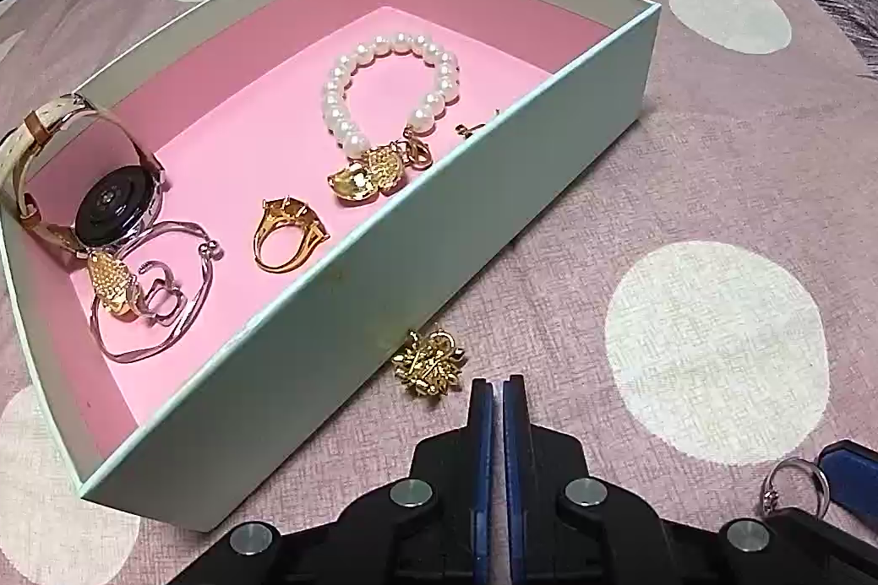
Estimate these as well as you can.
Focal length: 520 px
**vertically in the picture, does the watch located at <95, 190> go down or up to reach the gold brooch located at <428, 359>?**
down

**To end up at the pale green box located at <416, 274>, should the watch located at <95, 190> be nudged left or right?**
right

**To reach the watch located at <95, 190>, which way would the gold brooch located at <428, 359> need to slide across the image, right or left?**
left

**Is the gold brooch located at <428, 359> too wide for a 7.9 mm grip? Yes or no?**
yes

